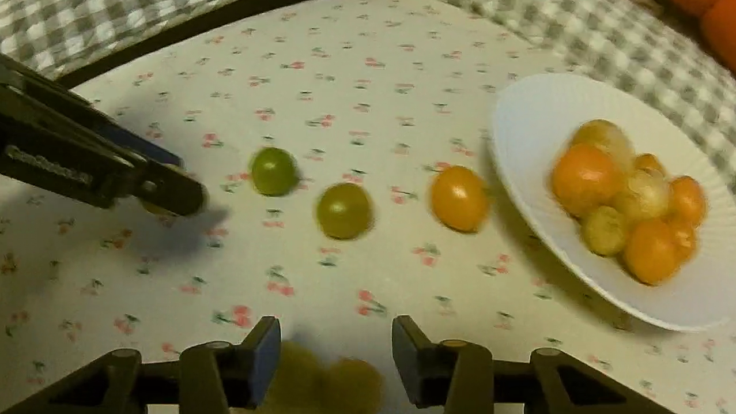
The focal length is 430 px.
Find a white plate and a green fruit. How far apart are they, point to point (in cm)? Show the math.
White plate: pixel (536, 116), depth ≈ 26.0 cm
Green fruit: pixel (274, 171), depth ≈ 23.3 cm
Gap across the image ≈ 17.4 cm
Depth gap = 26.0 − 23.3 = 2.7 cm
Distance = √(gap across the image² + depth gap²) = √(17.4² + 2.7²) = 17.6 cm
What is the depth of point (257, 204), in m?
0.24
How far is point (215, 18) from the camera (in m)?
0.37
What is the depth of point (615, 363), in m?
0.19
